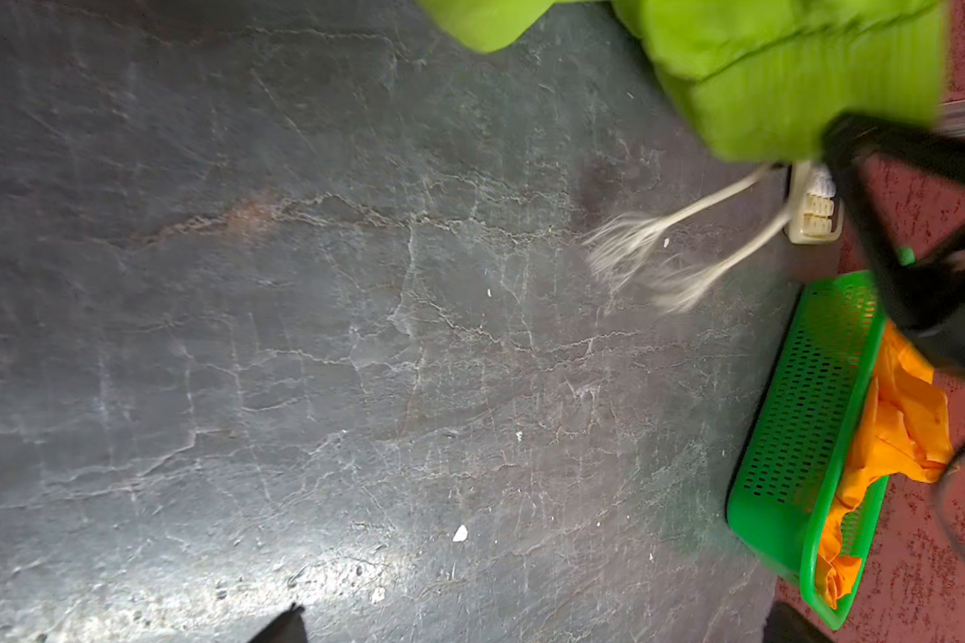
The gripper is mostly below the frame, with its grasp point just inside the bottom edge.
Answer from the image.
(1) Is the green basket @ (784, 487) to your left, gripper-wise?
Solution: no
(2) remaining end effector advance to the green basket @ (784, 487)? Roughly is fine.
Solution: 0.29 metres
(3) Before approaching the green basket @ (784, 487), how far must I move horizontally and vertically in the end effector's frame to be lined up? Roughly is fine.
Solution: 0.25 metres to the right and 0.21 metres down
